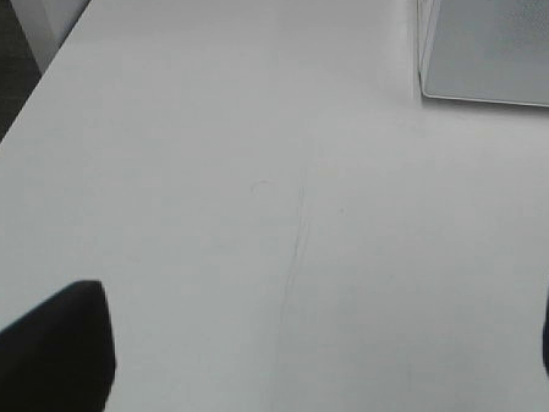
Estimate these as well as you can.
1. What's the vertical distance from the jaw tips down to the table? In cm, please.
The drop is 25.4 cm.
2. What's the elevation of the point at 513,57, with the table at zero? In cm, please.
Its height is 6.5 cm.
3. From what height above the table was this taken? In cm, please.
The camera is at 36.4 cm.
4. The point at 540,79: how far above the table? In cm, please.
It's 4.5 cm up.
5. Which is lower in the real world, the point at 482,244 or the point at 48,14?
The point at 482,244 is lower.
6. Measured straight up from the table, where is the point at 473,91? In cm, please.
It's 2.5 cm up.
